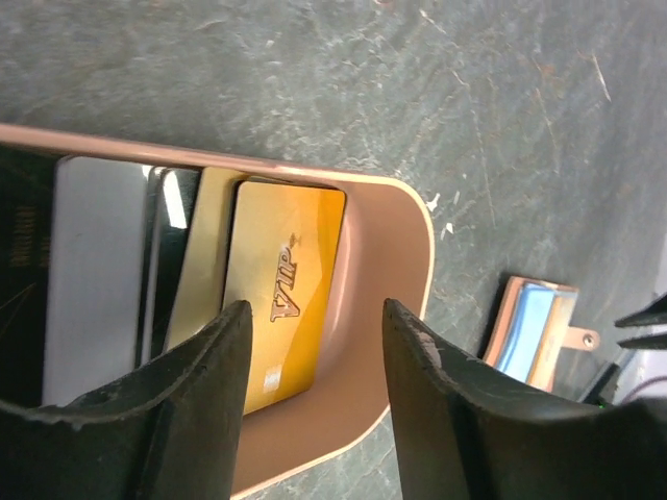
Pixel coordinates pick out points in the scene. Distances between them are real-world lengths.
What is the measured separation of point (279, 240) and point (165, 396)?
0.297 ft

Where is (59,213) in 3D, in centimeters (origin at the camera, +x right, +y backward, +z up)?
(-6.9, -11.1, 0.9)

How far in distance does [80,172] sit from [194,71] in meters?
0.05

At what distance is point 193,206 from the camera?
133mm

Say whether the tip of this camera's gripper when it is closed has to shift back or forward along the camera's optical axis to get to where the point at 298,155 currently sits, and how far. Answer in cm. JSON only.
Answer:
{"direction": "forward", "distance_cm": 2.4}

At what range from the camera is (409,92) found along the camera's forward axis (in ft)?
0.68

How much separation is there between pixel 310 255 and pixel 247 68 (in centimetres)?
6.9

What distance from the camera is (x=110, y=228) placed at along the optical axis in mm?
120

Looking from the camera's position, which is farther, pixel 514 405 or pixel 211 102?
pixel 211 102

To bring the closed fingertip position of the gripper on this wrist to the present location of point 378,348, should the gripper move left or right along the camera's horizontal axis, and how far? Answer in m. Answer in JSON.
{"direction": "right", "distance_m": 0.025}

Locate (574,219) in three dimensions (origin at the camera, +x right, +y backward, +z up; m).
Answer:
(0.212, -0.400, 0.027)

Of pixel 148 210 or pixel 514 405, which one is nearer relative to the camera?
pixel 514 405

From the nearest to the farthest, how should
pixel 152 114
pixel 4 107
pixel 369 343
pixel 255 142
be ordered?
1. pixel 4 107
2. pixel 152 114
3. pixel 255 142
4. pixel 369 343

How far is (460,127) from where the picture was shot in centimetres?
24.3

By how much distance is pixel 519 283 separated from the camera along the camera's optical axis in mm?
326

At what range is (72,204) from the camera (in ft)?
0.37

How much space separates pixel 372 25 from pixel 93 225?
133 mm

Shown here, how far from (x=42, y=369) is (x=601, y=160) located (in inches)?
17.70

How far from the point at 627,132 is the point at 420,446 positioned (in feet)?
1.54

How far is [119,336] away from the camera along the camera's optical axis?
0.13m

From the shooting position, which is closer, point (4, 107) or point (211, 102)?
point (4, 107)

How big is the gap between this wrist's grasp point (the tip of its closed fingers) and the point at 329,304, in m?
0.05

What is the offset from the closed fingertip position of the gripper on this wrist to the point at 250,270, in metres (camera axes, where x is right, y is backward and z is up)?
(-0.022, -0.002, 0.012)

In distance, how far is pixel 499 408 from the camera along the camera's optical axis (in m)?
0.06

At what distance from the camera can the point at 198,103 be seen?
14.0 cm

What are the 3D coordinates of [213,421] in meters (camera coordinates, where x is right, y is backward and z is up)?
(-0.025, -0.092, -0.035)

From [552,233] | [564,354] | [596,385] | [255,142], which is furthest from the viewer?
[596,385]
